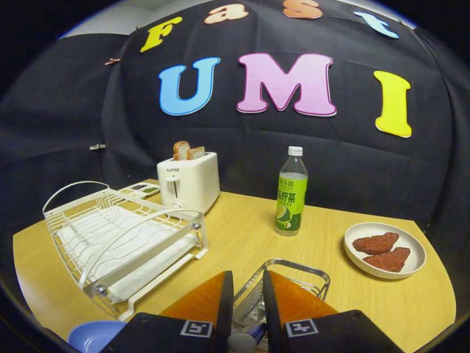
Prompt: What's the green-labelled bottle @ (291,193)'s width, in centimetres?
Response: It measures about 5.5cm.

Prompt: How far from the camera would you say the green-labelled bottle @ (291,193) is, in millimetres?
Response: Close to 352mm.

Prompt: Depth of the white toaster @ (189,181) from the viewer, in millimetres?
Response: The depth is 410mm.

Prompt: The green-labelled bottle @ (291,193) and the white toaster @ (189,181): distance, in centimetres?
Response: Best guess: 22.9cm.

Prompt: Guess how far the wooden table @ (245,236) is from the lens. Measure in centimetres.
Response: The camera is 40.0cm from the wooden table @ (245,236).

